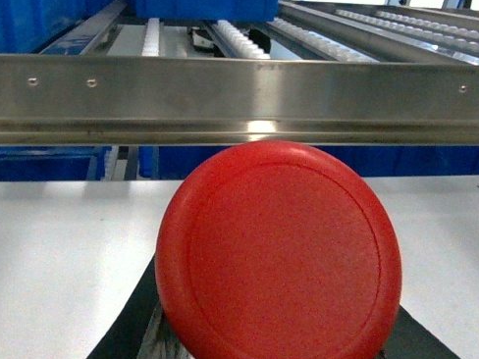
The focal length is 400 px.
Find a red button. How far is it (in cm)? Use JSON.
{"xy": [279, 258], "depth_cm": 6.3}
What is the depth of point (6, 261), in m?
0.393
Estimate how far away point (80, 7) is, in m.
0.725
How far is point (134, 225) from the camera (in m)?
0.443
